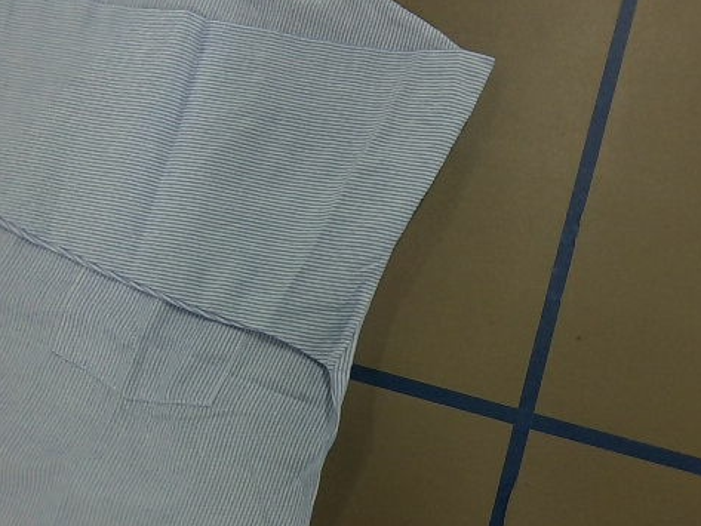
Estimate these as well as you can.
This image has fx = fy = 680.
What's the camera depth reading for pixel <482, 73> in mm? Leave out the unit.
445
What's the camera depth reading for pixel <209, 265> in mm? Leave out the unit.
436
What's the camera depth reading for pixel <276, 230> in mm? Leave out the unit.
440
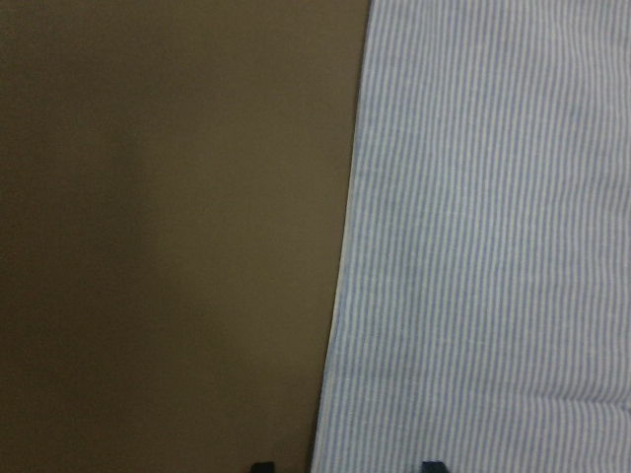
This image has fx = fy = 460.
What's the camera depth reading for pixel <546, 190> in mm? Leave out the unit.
161
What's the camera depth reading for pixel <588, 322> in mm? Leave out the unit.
157
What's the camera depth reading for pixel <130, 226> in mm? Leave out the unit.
158
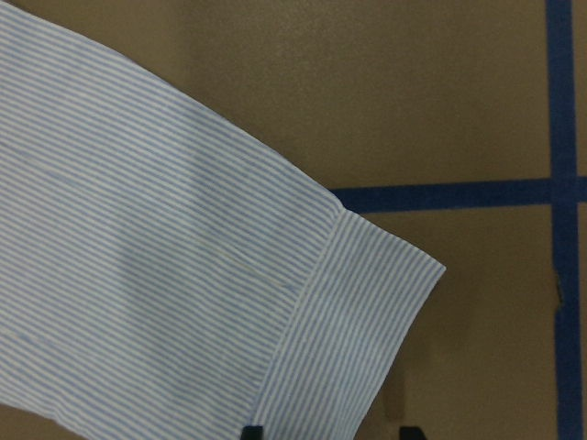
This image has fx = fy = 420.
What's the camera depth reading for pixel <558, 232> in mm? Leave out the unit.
162
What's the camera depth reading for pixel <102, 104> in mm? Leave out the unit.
165
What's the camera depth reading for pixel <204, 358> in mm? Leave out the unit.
166
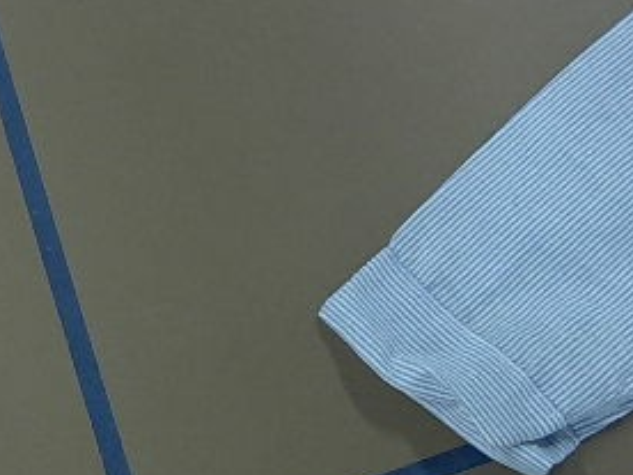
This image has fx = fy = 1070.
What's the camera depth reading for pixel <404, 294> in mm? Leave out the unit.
462
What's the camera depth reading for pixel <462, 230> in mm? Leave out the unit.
471
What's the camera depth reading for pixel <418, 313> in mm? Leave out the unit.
459
